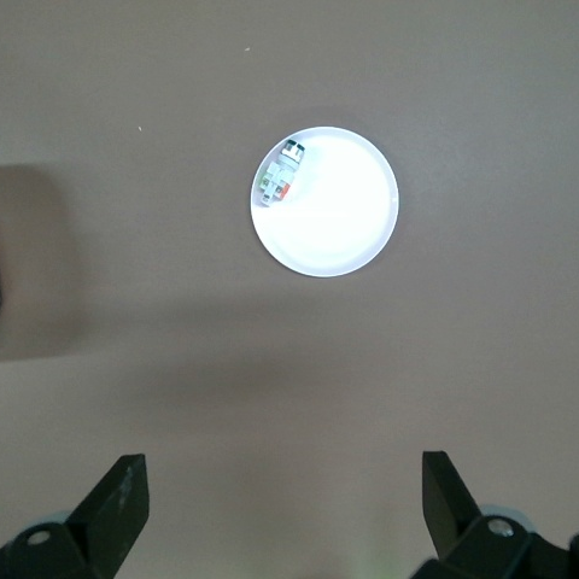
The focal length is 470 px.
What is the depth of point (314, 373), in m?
0.628
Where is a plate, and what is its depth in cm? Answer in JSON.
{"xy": [332, 223], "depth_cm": 59.9}
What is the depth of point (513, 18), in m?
0.560
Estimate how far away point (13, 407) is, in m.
0.646
